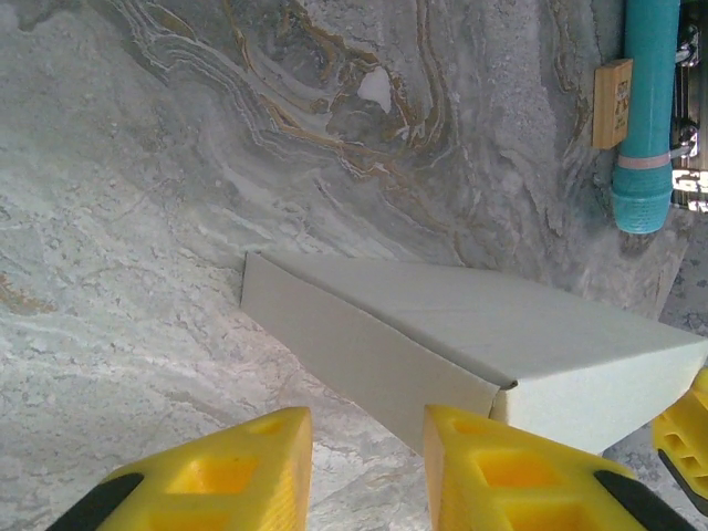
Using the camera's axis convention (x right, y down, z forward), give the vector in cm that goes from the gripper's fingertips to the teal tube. (23.5, -10.0, 26.4)
